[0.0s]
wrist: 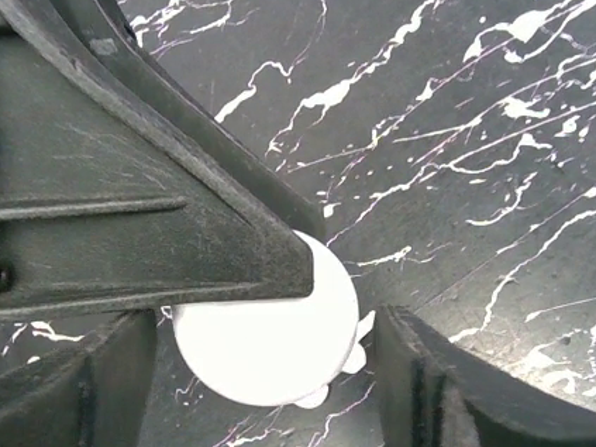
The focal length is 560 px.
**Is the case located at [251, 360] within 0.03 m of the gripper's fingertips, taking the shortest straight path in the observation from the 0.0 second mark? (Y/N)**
Y

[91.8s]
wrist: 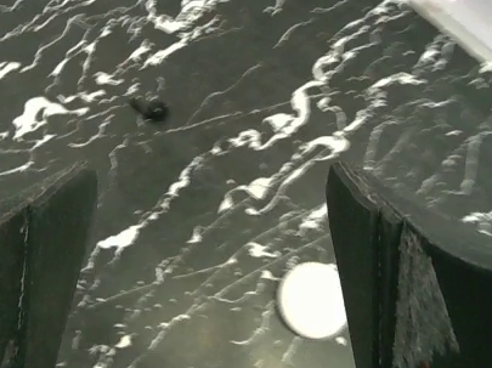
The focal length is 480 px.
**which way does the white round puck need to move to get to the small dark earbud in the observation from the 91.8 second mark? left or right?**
Left

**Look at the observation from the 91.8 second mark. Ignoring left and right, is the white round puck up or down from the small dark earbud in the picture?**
Down

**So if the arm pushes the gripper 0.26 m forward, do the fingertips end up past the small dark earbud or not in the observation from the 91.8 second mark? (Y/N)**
Y

